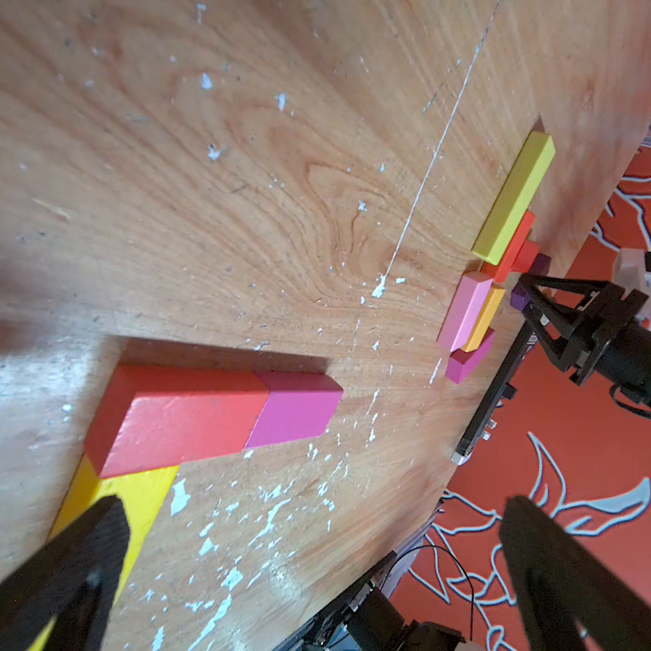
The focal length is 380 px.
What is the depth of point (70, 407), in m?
0.117
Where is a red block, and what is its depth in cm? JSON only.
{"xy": [174, 416], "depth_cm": 12.8}
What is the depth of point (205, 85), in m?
0.104
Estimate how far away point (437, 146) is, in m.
0.196
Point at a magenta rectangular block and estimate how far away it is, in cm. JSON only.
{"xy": [474, 283], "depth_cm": 29.3}
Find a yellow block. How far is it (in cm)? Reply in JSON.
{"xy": [535, 155], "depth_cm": 27.0}
